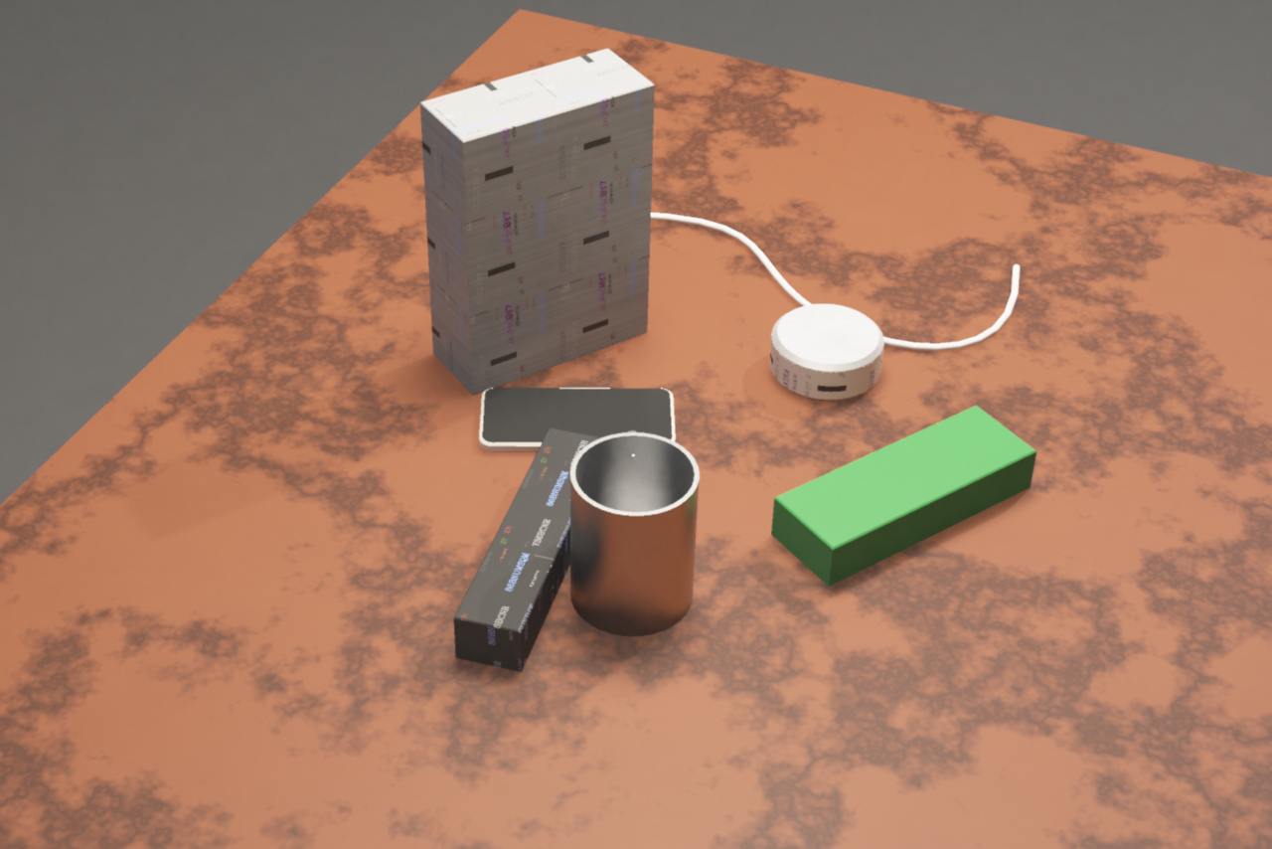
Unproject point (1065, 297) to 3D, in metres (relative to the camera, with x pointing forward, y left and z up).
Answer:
(1.643, -0.348, 0.102)

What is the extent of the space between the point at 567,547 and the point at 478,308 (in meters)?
0.214

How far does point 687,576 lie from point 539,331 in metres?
0.284

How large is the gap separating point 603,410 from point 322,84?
6.296 ft

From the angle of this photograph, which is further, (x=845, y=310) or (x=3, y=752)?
(x=845, y=310)

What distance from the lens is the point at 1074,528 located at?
1423mm

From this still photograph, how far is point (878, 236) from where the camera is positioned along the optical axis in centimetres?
170.8

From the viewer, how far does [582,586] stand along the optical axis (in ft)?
4.341

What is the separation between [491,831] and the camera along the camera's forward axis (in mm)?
1200

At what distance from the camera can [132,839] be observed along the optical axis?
3.904ft

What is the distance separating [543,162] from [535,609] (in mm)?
332

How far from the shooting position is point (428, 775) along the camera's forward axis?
123.3cm

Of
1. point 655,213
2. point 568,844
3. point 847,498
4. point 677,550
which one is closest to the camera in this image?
point 568,844

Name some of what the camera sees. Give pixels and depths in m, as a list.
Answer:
- can (826,352): 1.520 m
- box (522,562): 1.329 m

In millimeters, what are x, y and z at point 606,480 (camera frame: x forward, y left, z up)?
(1344, 19, -37)

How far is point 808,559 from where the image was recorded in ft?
4.524

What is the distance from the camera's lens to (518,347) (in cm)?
152.4

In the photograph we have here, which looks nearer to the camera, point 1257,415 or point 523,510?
point 523,510
